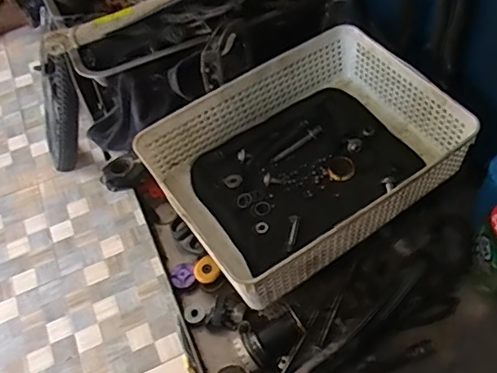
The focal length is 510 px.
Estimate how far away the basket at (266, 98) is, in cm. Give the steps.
Edge pixels: (193, 235), (422, 74)
True size ≈ 33.7 cm
Size in the image = √((422 − 193)² + (235 − 74)²) = 280 px
Depth = focal length × true size ÷ size in the image = 510 × 33.7 ÷ 280 = 61.4 cm
